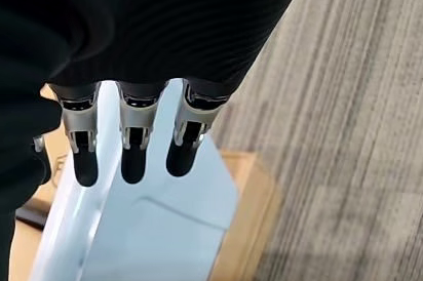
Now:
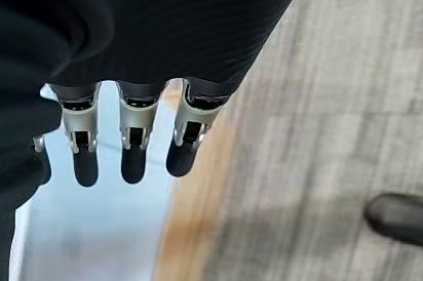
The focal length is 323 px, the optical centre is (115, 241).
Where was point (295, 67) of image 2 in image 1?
[351, 138]
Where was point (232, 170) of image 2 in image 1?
[275, 234]
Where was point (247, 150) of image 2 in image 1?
[294, 215]
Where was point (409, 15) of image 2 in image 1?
out of view
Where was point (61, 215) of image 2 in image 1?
[108, 273]
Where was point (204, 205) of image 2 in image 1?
[244, 269]
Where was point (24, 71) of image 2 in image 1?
on the gripper
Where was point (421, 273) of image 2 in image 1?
out of view
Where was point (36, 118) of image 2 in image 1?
on the gripper
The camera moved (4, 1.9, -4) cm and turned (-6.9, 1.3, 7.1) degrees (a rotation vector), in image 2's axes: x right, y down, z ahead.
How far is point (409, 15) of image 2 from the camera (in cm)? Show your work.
Match in image 1: out of view, so can't triangulate
Depth ≈ 47.4 cm
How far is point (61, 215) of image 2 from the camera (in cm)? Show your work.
Match in image 1: (108, 273)
Lens distortion: small
Corrected for the turn = (108, 273) rotated by (6.9, -1.3, -7.1) degrees = (102, 235)
Parallax in x = 102 − 61 = 41 px
Pixels from centre = 102 − 115 = -13 px
Depth = (focal length × move right − pixels from centre × move ahead) ÷ parallax = (323 × 4 − (-13) × (-4)) ÷ 41 = (1292 − 52) ÷ 41 = 1240 ÷ 41 = 30.2 cm
